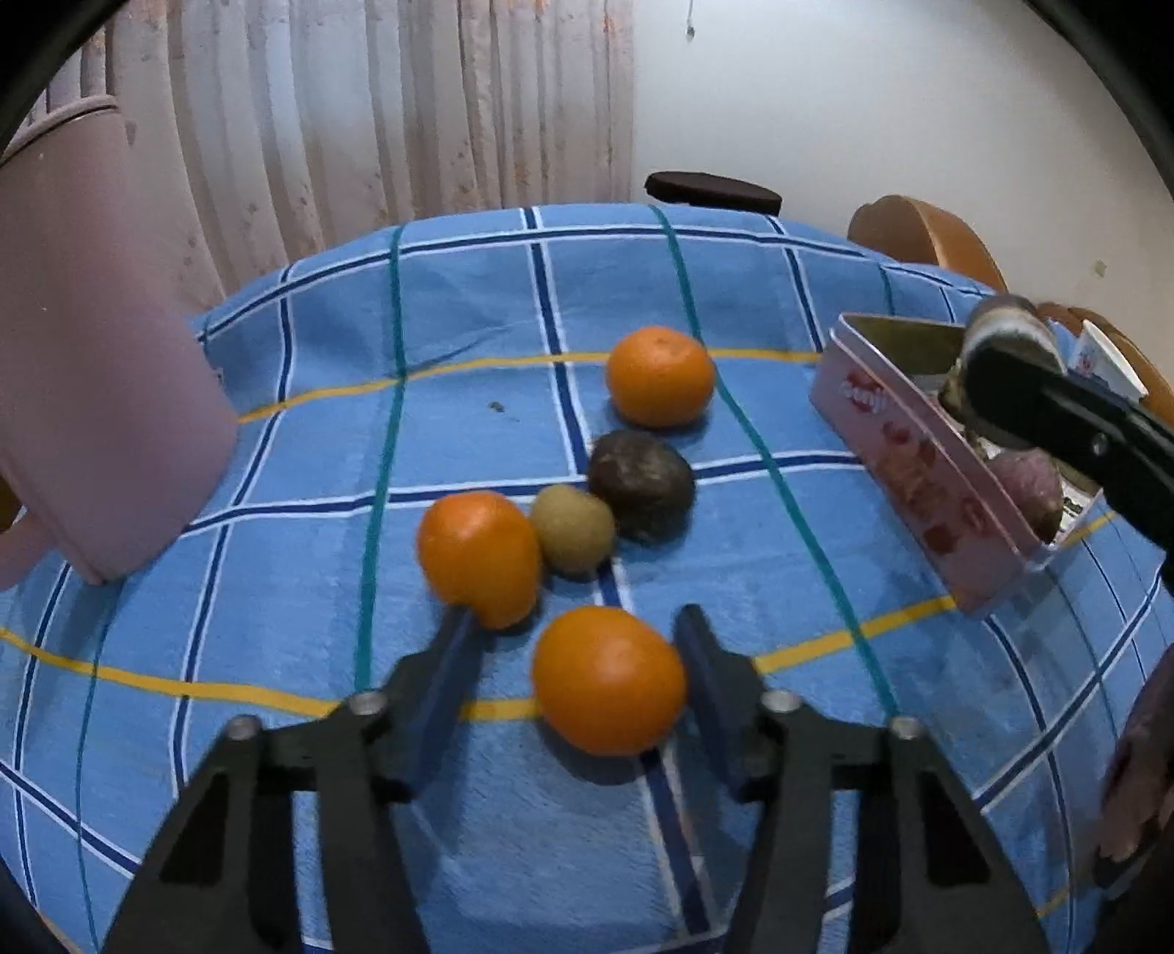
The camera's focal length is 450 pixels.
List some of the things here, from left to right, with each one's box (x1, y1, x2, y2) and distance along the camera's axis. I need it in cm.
- small tan round fruit: [530, 484, 616, 576], 13.1 cm
- dark brown round fruit: [588, 429, 696, 543], 13.7 cm
- dark round stool: [645, 171, 781, 216], 145.3 cm
- pink rectangular tin: [811, 314, 1093, 616], 15.1 cm

